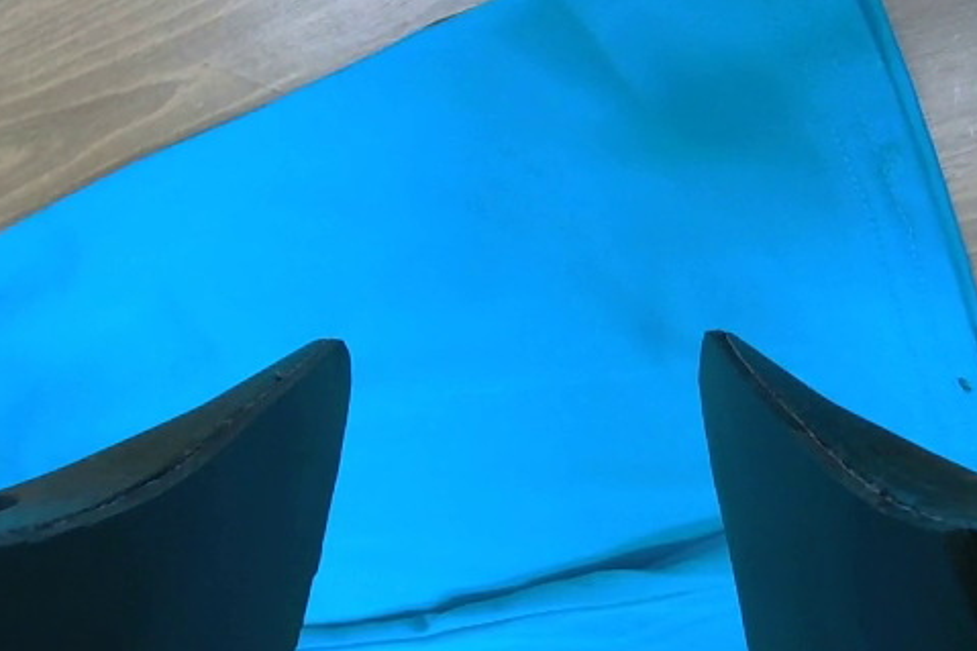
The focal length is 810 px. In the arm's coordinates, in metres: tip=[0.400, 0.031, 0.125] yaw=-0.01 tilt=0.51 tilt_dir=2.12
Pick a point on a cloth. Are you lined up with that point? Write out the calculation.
Cloth: pixel (665, 141)
Going straight down, the gripper lands at: (625, 179)
Error right in the picture ≈ 0.011 m
Error up in the picture ≈ 0.012 m
Picture right, in the arm's axes = (cos(yaw), sin(yaw)) = (cos(-0.01), sin(-0.01)) = (1.000, -0.010)
Picture up, in the arm's axes = (-sin(yaw), cos(yaw)) = (0.010, 1.000)
Move = error right · picture right + error up · picture up = 0.011 · (1.000, -0.010) + 0.012 · (0.010, 1.000) = (0.011, 0.012) m
New position = tip + move = (0.400, 0.031) + (0.011, 0.012) = (0.411, 0.043) m
Length of the move = √(0.011² + 0.012²) = 0.016 m
Lined up (within 0.02 m)? 0.016 < 0.02, so yes
